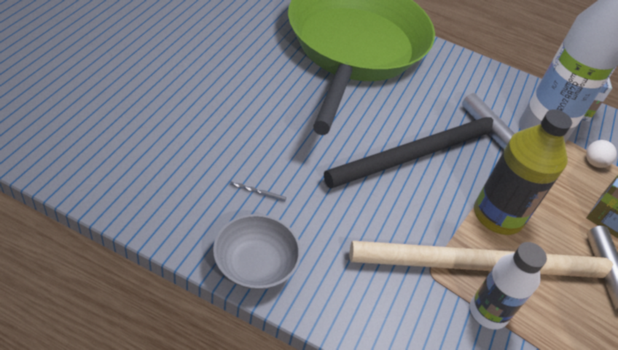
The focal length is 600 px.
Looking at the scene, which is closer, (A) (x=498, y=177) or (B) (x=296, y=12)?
(A) (x=498, y=177)

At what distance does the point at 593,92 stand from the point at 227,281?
0.550m

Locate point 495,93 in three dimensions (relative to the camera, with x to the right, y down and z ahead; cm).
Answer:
(29.9, -13.0, 96.8)

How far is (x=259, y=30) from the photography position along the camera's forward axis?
0.988 metres

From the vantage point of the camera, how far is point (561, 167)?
0.691 m

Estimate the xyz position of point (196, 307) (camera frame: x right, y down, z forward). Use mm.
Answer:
(-294, 346, 1578)

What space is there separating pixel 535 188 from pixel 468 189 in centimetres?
12.6

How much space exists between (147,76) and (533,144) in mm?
538

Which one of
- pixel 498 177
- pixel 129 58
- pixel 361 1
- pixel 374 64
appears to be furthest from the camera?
pixel 361 1

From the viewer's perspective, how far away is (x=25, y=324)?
1483 millimetres

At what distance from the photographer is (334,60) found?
0.896 m

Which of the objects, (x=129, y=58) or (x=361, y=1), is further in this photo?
(x=361, y=1)

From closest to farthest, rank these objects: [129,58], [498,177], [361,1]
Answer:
1. [498,177]
2. [129,58]
3. [361,1]

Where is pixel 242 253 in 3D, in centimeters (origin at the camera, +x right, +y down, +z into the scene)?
(-7.8, 9.1, 70.1)

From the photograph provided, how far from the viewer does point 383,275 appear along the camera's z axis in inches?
28.11

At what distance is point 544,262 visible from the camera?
1.992 ft

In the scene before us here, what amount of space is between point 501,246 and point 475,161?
5.74 inches

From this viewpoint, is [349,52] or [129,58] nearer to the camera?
[129,58]

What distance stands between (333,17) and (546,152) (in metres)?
0.488

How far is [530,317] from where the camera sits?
70.2 centimetres

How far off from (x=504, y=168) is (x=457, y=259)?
0.399 ft

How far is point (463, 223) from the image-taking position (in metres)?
0.780

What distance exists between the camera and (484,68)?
39.71 inches
